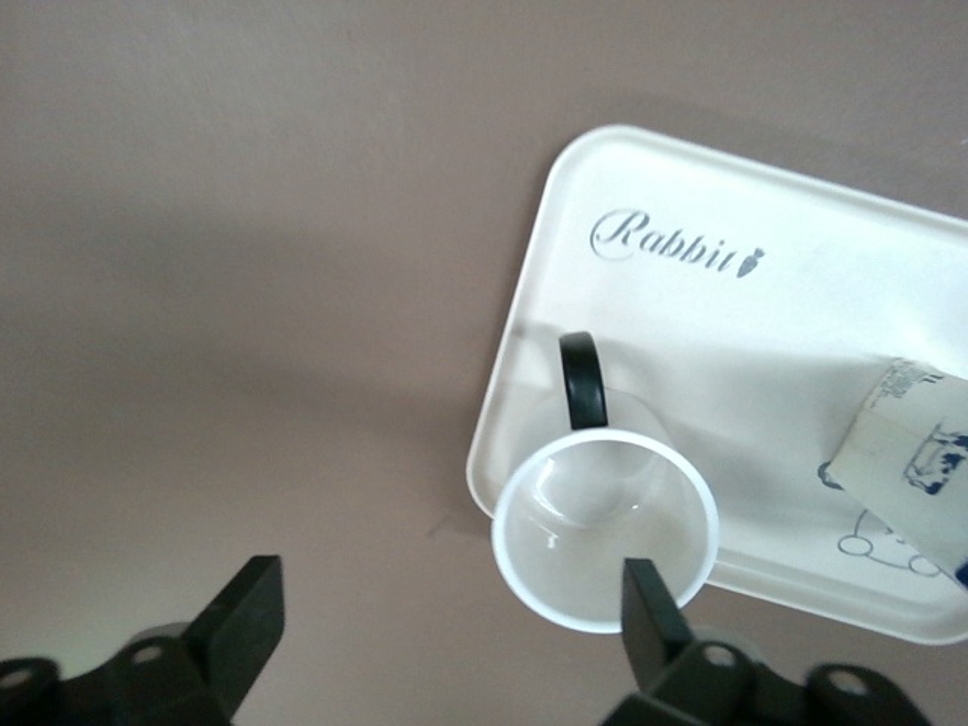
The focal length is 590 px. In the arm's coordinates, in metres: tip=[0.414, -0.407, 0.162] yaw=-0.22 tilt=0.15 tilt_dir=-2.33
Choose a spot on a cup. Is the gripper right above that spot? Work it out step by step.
Cup: at (605, 531)
Going straight down, the gripper lands at: (493, 417)
Offset right in the image: about 0.062 m
Offset up in the image: about -0.067 m
Image right, in the arm's axes = (cos(yaw), sin(yaw)) = (cos(-0.22), sin(-0.22)) = (0.976, -0.218)
Image up, in the arm's axes = (-sin(yaw), cos(yaw)) = (0.218, 0.976)
Move = offset right * image right + offset up * image up = 0.062 * (0.976, -0.218) + (-0.067) * (0.218, 0.976) = (0.046, -0.079) m
Target = tip + move = (0.414, -0.407) + (0.046, -0.079) = (0.460, -0.486) m
Distance to move = sqrt(0.046^2 + (-0.079)^2) = 0.091 m
Lined up (within 0.02 m)? 0.091 >= 0.02, so no
